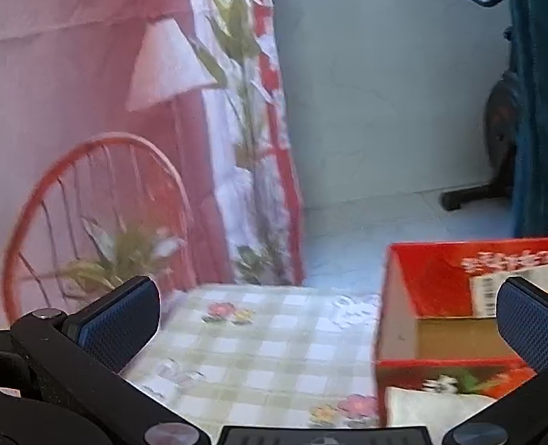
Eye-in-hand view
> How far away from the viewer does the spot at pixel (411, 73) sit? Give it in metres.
2.107 metres
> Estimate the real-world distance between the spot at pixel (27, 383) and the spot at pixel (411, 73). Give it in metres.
2.214 metres
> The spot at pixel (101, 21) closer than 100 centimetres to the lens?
yes
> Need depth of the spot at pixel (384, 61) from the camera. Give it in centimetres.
209.4 centimetres
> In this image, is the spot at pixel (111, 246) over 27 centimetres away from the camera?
yes
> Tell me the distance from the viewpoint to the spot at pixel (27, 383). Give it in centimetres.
8.9 centimetres
